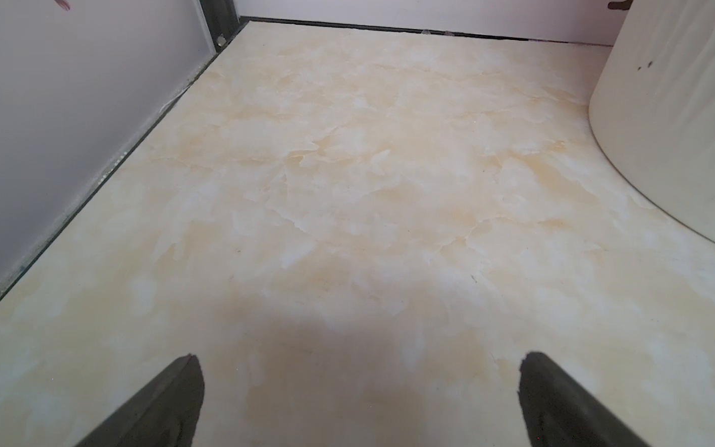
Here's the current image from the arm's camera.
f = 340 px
What depth does the camera see point (671, 77) at? Measure in centimetres. Roughly is fine. Spell it out. Answer: eighteen centimetres
I need to know which is nearer the camera, point (161, 99) or point (668, 21). Answer: point (668, 21)
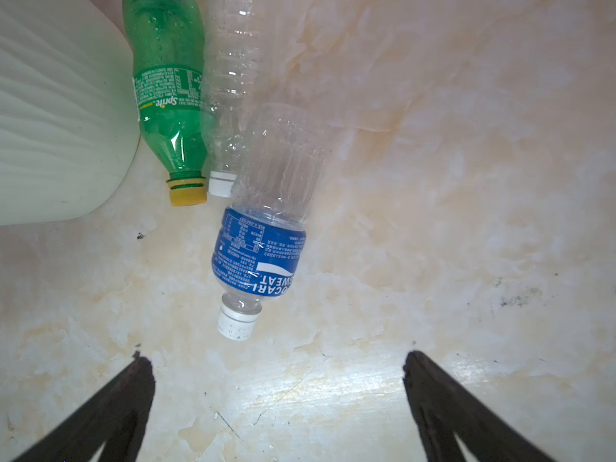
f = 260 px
What depth does the camera see point (549, 373) at? Measure in centimetres. Roughly is fine. Spell it out. Answer: twenty-one centimetres
I need to know which is nearer the camera, point (468, 312) or point (434, 418). Answer: point (434, 418)
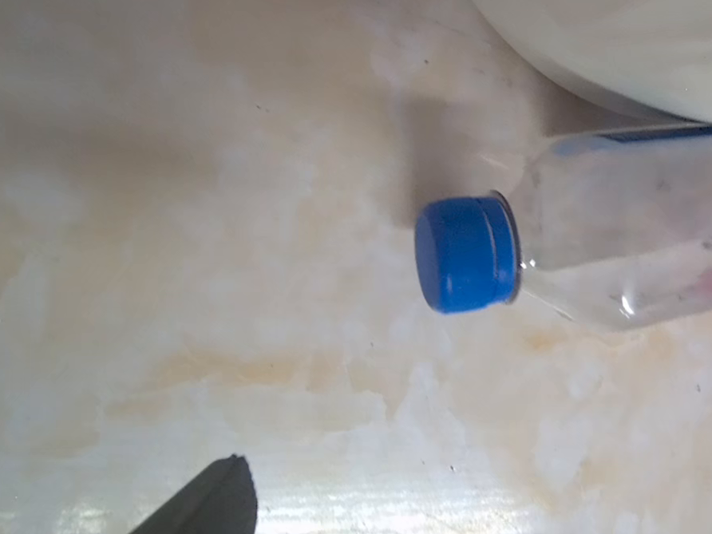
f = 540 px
What depth does the camera see point (110, 38) at? Measure in centimetres. Roughly is fine. Spell it out. Answer: fifteen centimetres
I need to know which is nearer the camera, point (507, 55) or point (637, 472). Answer: point (507, 55)
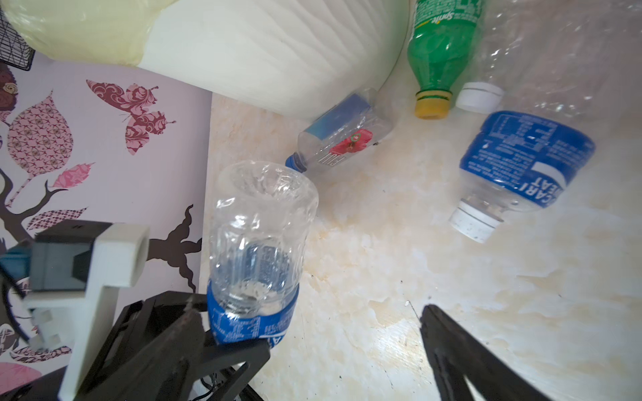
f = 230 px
What depth does the camera see point (447, 231) at? Measure in centimetres. Roughly is fine. Spell it out. Answer: twenty-three centimetres
I need to know which is nearer the camera, point (287, 136) or point (102, 326). Answer: point (102, 326)
